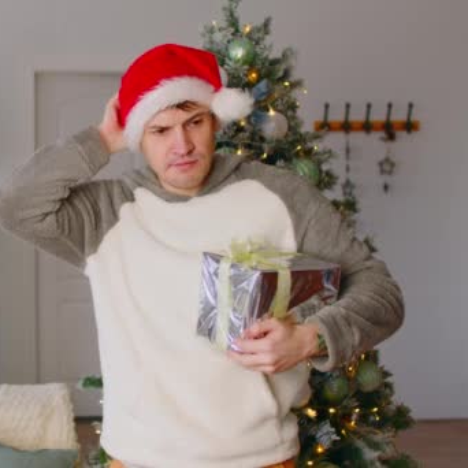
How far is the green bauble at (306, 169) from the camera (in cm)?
282.6
